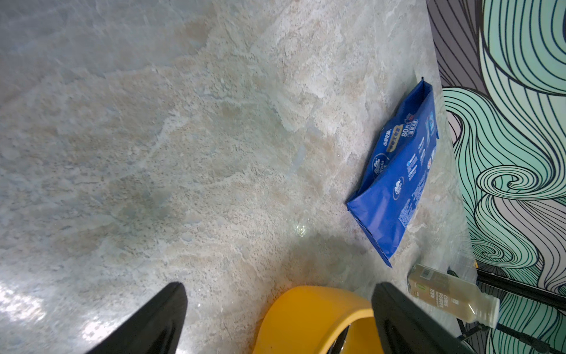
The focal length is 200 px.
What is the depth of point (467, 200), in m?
0.574
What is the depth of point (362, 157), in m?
0.243
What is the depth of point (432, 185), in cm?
39.0
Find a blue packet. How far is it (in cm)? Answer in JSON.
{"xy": [382, 205], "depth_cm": 23.2}
